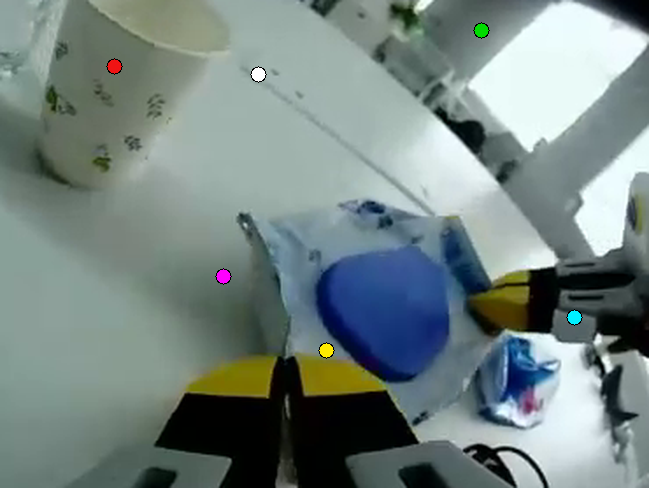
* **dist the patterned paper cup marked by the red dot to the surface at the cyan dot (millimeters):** 263
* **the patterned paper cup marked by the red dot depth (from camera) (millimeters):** 90
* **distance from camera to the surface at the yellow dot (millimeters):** 166
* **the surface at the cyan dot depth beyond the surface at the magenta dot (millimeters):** 26
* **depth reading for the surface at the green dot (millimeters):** 4068
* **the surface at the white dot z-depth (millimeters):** 320
